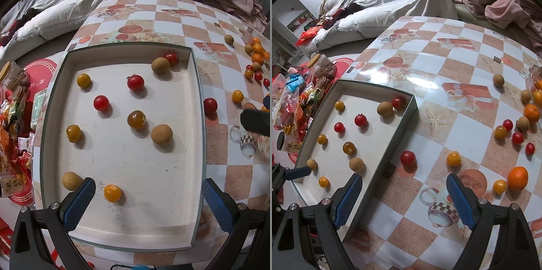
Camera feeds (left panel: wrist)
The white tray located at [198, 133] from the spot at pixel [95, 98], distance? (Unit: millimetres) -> About 139 millimetres.
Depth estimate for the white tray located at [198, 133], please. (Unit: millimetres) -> Its depth is about 142 millimetres.
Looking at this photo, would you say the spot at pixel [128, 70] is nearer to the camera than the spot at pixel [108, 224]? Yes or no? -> No.
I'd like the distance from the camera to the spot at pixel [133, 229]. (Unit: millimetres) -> It's roughly 144 millimetres from the lens.
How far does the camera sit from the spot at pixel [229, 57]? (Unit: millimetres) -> Its depth is about 185 millimetres.
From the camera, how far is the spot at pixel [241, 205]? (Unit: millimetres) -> It's roughly 52 millimetres from the lens.
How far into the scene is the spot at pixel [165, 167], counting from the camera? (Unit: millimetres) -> About 157 millimetres.
